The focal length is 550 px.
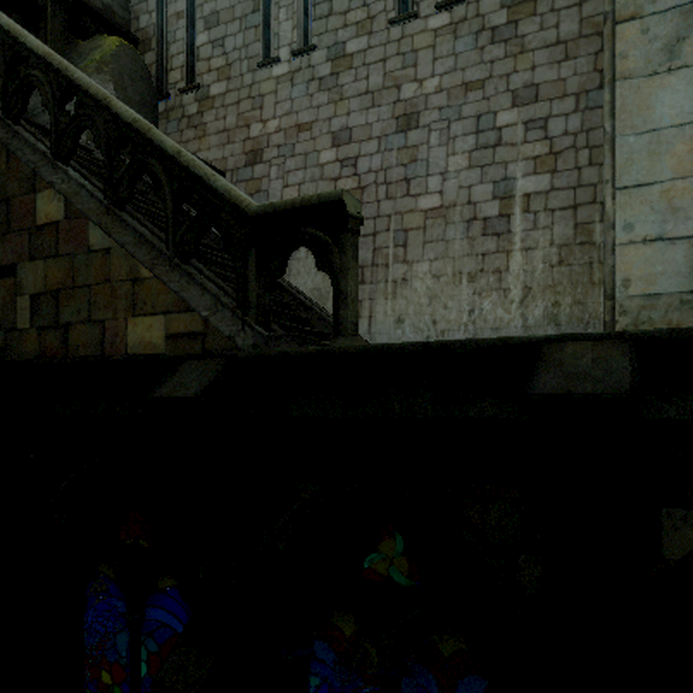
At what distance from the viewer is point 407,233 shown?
10.6 m

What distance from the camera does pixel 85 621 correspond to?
258 inches

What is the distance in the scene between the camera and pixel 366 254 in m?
11.0

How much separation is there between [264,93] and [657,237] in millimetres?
10215

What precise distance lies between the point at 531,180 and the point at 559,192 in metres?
0.54

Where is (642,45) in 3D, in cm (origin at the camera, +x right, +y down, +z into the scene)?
(276, -276, 548)

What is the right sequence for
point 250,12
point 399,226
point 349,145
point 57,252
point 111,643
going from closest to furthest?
point 57,252
point 111,643
point 399,226
point 349,145
point 250,12

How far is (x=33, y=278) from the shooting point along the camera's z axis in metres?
6.41

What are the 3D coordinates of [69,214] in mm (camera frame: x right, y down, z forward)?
(-3001, -1385, 6212)

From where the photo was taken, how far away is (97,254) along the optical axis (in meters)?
5.97

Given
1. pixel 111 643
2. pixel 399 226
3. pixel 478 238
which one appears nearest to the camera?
pixel 111 643

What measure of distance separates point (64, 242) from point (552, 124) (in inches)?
313

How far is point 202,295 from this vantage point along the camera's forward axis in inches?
212

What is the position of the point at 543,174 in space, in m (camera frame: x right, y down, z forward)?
(3.35, -2.84, 9.71)

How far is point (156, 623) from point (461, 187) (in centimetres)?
938

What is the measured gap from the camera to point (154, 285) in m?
5.56

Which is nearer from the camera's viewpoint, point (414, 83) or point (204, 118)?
point (414, 83)

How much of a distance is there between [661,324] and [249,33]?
1197 centimetres

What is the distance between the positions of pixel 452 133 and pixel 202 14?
7.57 meters

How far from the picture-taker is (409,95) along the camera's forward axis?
1128cm

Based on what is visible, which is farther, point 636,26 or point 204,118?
point 204,118

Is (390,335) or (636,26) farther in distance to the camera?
(390,335)

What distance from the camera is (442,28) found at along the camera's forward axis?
37.0 ft
